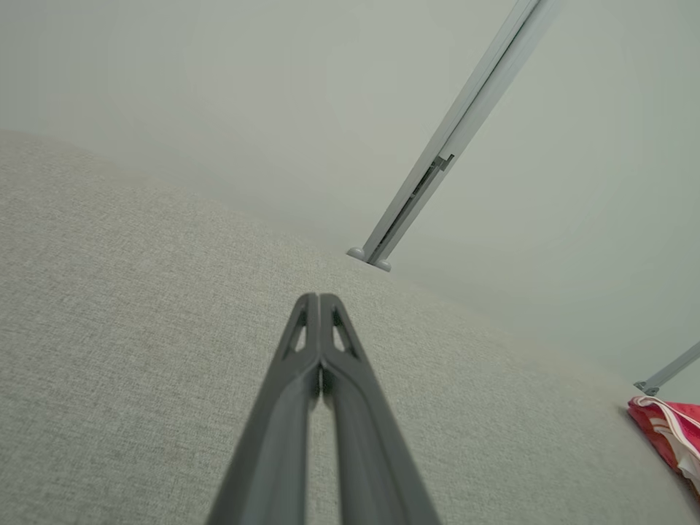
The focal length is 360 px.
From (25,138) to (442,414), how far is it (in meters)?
0.455

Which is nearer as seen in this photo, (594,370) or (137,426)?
(137,426)

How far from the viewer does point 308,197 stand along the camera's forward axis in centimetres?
73.1

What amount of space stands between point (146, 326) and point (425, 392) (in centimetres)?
20.6

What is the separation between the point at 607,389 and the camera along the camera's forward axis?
526mm

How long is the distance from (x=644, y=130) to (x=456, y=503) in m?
0.794

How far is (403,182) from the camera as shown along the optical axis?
72.8cm

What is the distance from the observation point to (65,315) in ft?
0.623

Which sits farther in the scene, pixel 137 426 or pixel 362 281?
pixel 362 281

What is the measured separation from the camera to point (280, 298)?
11.58 inches

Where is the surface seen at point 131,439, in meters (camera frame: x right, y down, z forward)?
(-0.101, 0.082, 0.160)

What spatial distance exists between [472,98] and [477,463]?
594 millimetres

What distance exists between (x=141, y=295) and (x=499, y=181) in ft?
2.305

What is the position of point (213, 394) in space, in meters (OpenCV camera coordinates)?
(-0.076, 0.074, 0.197)

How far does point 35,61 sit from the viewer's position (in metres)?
0.561

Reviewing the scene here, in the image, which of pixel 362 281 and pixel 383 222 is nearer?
pixel 362 281

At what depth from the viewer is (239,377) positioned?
213 millimetres

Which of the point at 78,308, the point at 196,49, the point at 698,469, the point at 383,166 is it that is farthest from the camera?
the point at 383,166

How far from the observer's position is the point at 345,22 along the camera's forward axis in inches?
22.40

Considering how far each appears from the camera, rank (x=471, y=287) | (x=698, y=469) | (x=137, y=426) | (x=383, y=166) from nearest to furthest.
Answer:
(x=137, y=426), (x=698, y=469), (x=383, y=166), (x=471, y=287)

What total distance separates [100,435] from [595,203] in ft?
2.970

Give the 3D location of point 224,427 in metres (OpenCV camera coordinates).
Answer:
(-0.066, 0.087, 0.186)

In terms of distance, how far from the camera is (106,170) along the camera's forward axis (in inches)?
13.56
